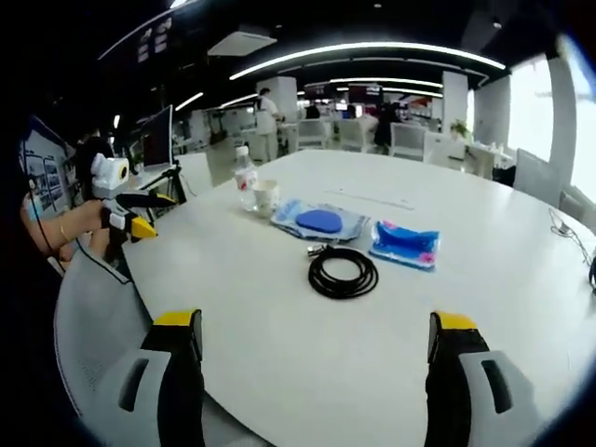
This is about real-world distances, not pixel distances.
How far is it from pixel (421,144) over to pixel (466,181)? Answer in a sentence.
Answer:
They're about 153.4 centimeters apart.
What distance separates pixel (466,181) from the camera? Tell me briefly.
Answer:
Close to 68.5 centimeters.
Taking depth into account, what's the distance between pixel (290,306) and pixel (331,168)? Tell me briefly.
Answer:
Straight line: 68.4 centimeters.
What depth does the camera see pixel (290,306) at? Tell me briefly.
Answer:
Around 27.3 centimeters.
Give the depth of pixel (421,144) relative to the camera. Tell me briefly.
Answer:
About 189.7 centimeters.
